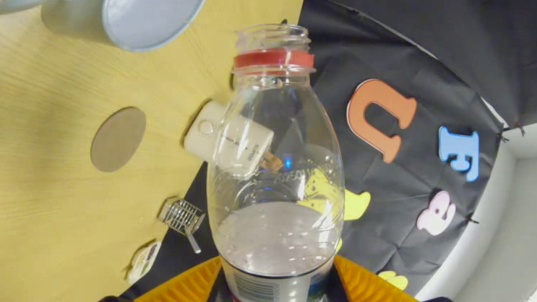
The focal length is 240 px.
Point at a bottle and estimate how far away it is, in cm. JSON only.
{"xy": [275, 179], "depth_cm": 8.8}
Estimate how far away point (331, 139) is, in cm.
9.5
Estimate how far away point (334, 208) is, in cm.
9.7
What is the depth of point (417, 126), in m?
0.95
